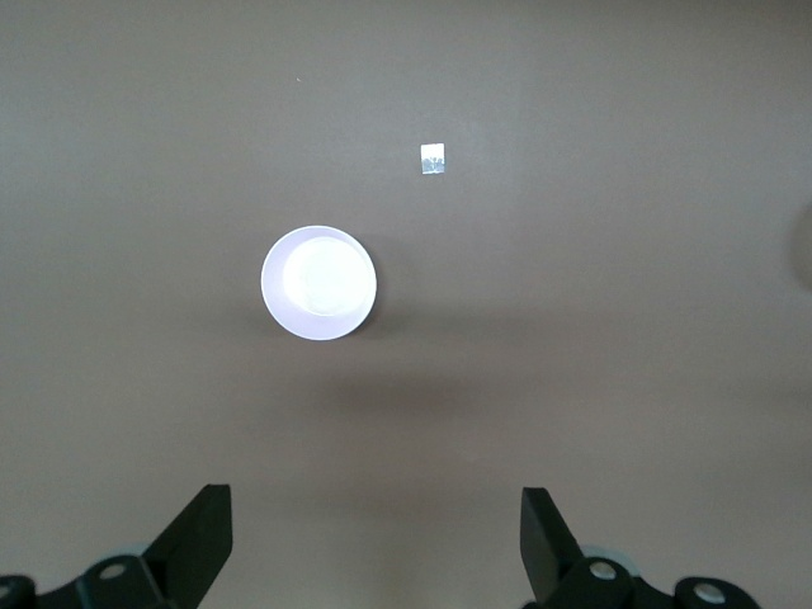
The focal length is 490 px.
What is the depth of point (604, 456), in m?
0.59
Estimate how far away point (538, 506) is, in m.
0.13
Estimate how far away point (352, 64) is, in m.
0.50
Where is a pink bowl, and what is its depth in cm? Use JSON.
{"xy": [319, 282], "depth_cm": 54.8}
